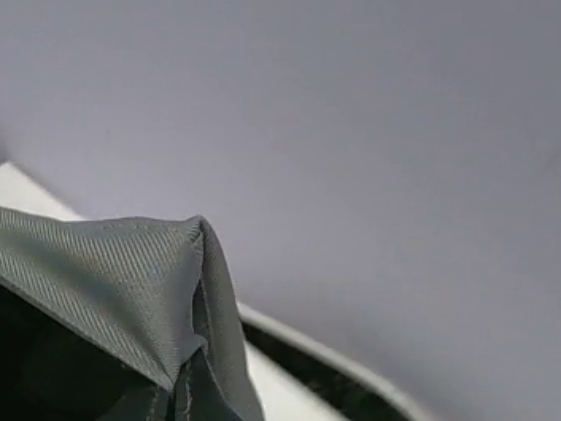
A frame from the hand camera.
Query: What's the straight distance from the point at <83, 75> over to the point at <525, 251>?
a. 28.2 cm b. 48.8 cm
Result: b
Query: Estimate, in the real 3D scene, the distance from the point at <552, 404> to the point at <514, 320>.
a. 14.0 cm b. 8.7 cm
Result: b
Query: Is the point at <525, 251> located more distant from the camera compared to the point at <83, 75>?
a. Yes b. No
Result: b
